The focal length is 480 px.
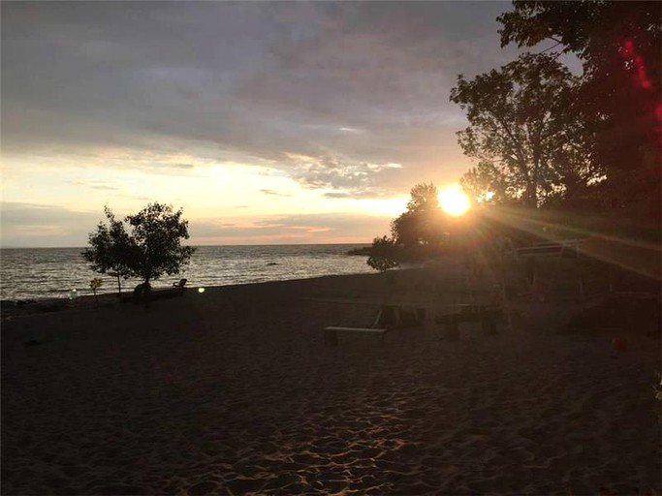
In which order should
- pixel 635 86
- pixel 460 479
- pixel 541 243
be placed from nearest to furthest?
pixel 460 479 < pixel 635 86 < pixel 541 243

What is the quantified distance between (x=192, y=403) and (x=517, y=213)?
76.0 feet

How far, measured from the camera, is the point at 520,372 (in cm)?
990

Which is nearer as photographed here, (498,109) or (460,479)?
(460,479)

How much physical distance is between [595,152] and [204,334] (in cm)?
1324

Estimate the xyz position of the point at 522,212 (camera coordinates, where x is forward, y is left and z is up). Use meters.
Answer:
(26.67, -10.61, 1.96)

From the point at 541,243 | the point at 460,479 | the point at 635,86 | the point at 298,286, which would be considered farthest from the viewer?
the point at 298,286

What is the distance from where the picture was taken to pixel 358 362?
38.1 ft

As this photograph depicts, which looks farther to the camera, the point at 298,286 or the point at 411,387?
the point at 298,286

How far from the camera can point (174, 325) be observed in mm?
19484

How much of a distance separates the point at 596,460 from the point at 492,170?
87.2ft

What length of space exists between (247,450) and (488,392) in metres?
4.43

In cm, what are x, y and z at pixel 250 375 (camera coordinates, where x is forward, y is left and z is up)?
(1092, 182, -289)

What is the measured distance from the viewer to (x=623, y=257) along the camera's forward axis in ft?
38.3

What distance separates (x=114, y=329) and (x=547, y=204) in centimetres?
2295

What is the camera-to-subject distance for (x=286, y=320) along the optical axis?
19.9m

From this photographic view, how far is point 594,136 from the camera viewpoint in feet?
33.3

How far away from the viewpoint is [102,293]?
43.7 m

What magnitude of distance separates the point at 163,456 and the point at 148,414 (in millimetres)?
2062

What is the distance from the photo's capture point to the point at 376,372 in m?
10.6

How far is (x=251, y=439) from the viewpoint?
6.97 m

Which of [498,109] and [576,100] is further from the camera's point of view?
[498,109]

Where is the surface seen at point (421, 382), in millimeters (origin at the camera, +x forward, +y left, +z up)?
(9539, -1783, -2655)
